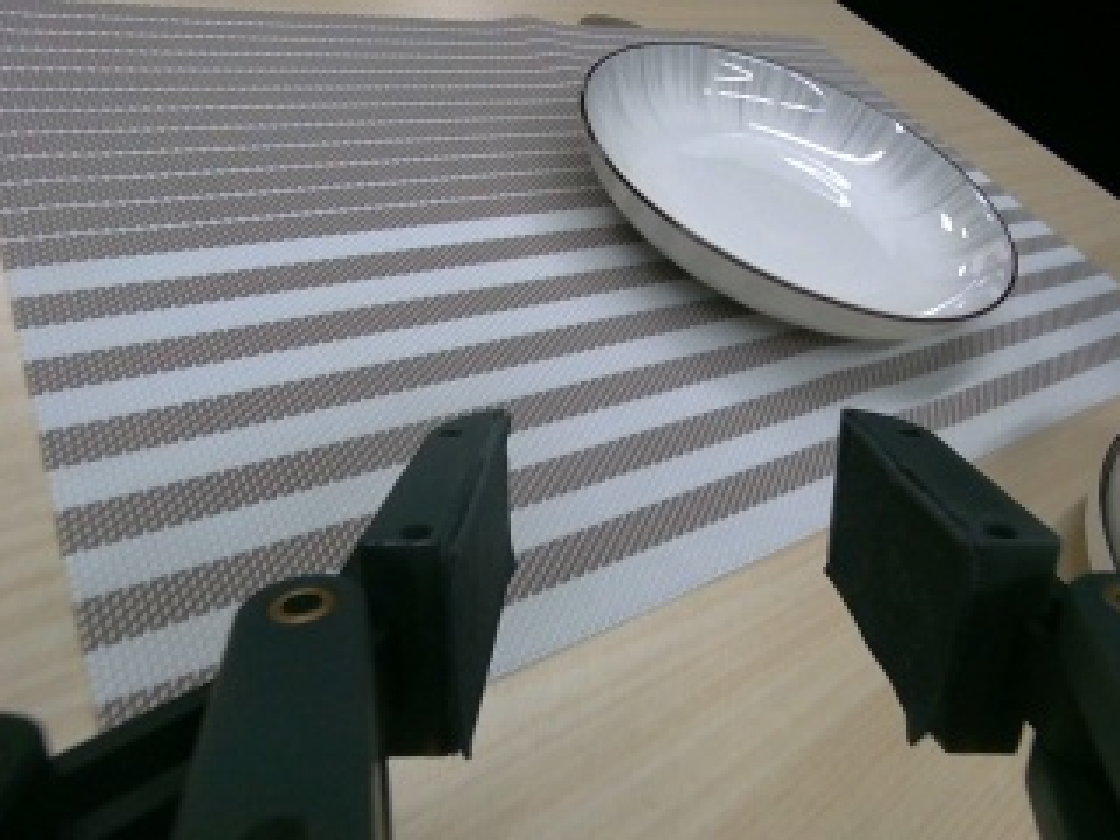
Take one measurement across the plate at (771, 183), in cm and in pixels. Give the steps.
Physical span ≈ 17.9 cm
Opposite edges: (583, 92), (999, 301)
Apparent span = √((999 − 583)² + (301 − 92)²) = 466 px
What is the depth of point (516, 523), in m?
0.194
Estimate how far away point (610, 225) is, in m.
0.293
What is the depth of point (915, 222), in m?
0.345
